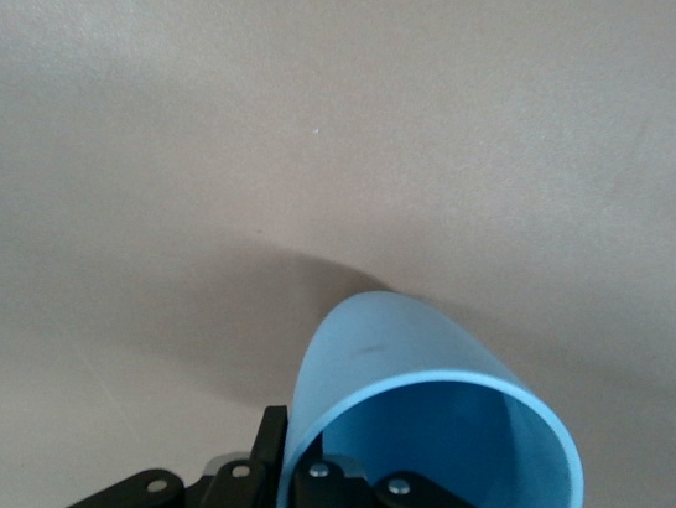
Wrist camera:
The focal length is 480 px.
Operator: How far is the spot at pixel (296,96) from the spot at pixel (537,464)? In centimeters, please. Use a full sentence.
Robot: The 3D distance between the spot at pixel (296,96) and the spot at pixel (537,464) comes to 16.0 cm.
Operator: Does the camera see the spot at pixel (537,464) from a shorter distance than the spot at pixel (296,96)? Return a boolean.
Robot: True
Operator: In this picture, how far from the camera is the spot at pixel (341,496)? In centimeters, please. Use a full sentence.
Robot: Seen from the camera, the spot at pixel (341,496) lies at a depth of 10.6 cm.
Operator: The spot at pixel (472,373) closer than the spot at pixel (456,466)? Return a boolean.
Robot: True
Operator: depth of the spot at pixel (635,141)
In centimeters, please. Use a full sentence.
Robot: Looking through the camera, the spot at pixel (635,141) is about 21.0 cm away.
